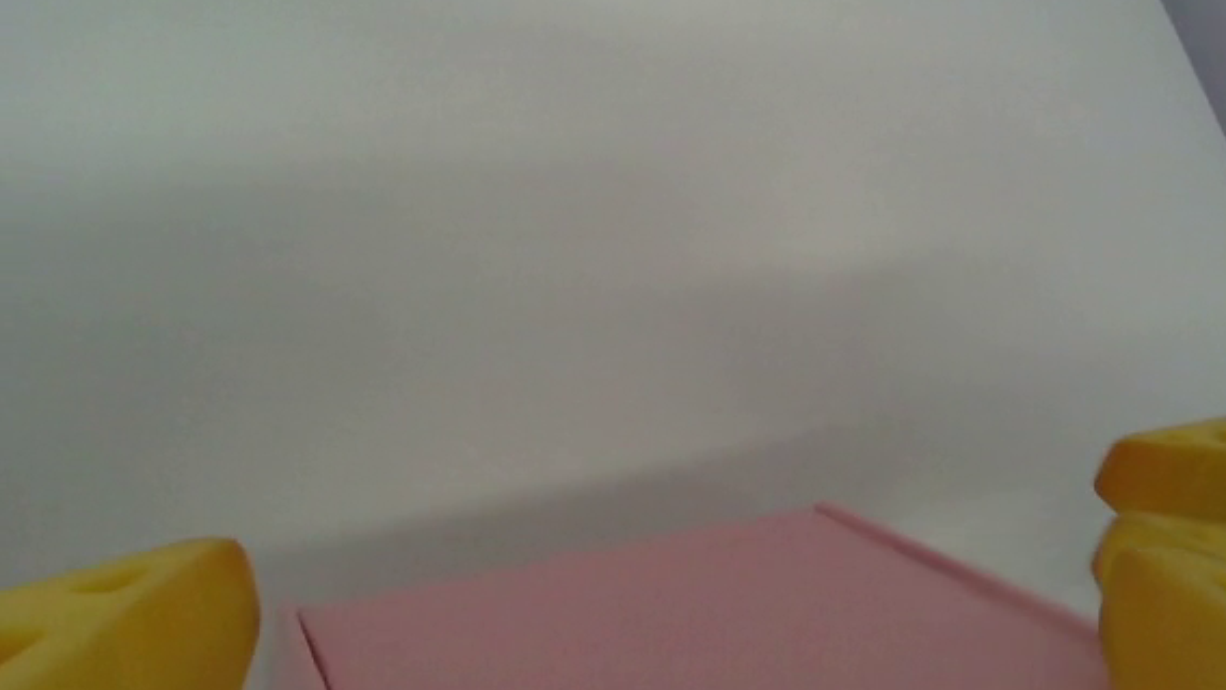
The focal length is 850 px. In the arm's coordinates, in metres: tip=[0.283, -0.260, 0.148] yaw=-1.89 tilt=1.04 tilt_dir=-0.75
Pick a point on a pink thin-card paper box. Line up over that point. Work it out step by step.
Pink thin-card paper box: at (628, 641)
Going straight down, the gripper lands at: (398, 627)
Gap right in the picture ≈ 0.041 m
Gap up in the picture ≈ -0.002 m
Picture right, in the arm's axes = (cos(yaw), sin(yaw)) = (cos(-1.89), sin(-1.89)) = (-0.314, -0.949)
Picture up, in the arm's axes = (-sin(yaw), cos(yaw)) = (0.949, -0.314)
Move = gap right × picture right + gap up × picture up = 0.041 × (-0.314, -0.949) + (-0.002) × (0.949, -0.314) = (-0.015, -0.038) m
Target = tip + move = (0.283, -0.260) + (-0.015, -0.038) = (0.268, -0.298) m
Length of the move = √((-0.015)² + (-0.038)²) = 0.041 m
Lined up before moving (within 0.02 m)? 0.041 ≥ 0.02, so no
